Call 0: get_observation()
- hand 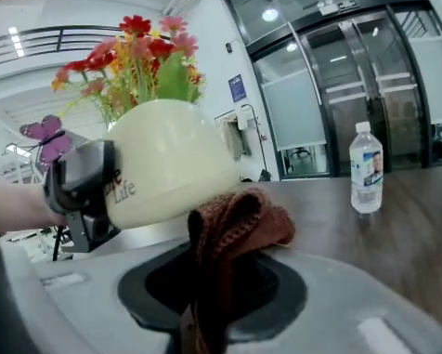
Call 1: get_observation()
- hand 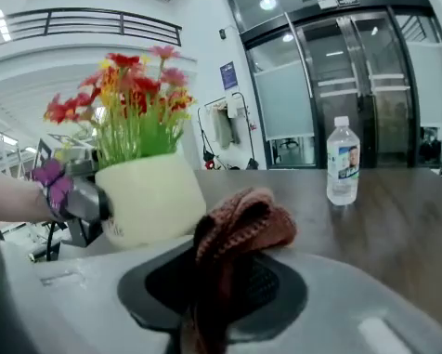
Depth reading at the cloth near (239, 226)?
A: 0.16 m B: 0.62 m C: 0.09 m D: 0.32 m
C: 0.09 m
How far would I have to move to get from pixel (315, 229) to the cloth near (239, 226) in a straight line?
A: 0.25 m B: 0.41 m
A: 0.25 m
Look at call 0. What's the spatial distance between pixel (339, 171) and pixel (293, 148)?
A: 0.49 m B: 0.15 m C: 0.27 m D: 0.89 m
D: 0.89 m
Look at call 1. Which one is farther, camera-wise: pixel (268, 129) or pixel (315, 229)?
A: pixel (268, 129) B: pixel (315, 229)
A: pixel (268, 129)
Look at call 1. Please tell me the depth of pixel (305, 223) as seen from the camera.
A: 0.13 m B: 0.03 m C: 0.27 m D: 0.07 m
C: 0.27 m
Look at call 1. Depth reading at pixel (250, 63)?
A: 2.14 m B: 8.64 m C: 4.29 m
A: 2.14 m
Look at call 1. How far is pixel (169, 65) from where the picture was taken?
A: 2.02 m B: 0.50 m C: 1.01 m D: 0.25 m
A: 2.02 m
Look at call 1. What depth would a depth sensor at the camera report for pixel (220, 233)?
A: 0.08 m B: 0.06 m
A: 0.08 m
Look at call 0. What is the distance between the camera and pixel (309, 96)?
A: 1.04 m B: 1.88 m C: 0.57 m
B: 1.88 m
